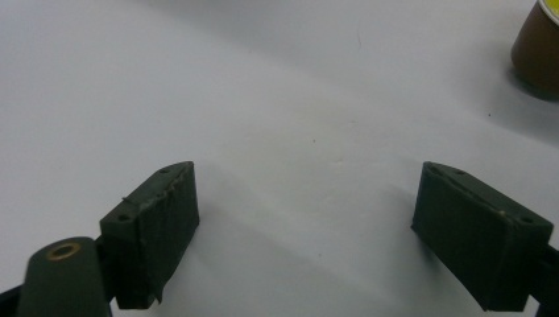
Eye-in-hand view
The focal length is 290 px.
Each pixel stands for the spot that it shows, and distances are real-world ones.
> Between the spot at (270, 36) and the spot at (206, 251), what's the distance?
10.6 centimeters
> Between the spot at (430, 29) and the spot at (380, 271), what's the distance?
12.3 centimeters
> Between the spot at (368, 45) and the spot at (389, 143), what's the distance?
5.5 centimeters
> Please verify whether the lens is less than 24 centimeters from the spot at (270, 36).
yes
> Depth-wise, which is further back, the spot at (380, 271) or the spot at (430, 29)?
the spot at (430, 29)
